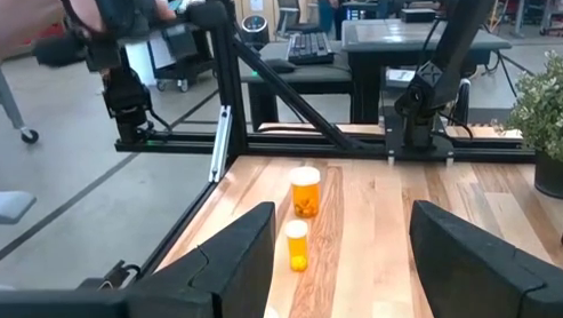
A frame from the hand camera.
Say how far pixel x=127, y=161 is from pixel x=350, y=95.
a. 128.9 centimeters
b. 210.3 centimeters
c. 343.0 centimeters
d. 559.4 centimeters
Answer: b.
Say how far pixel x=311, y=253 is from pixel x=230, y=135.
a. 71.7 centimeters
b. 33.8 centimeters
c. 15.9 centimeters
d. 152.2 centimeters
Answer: b.
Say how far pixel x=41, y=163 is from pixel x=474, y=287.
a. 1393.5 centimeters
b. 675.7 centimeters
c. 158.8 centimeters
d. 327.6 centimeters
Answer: d.
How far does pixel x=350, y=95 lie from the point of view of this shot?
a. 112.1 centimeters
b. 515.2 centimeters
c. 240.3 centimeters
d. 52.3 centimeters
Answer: a.
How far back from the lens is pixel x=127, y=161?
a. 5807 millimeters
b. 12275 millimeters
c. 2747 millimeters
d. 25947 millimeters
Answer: c.
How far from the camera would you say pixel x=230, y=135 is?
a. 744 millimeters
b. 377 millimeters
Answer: a.
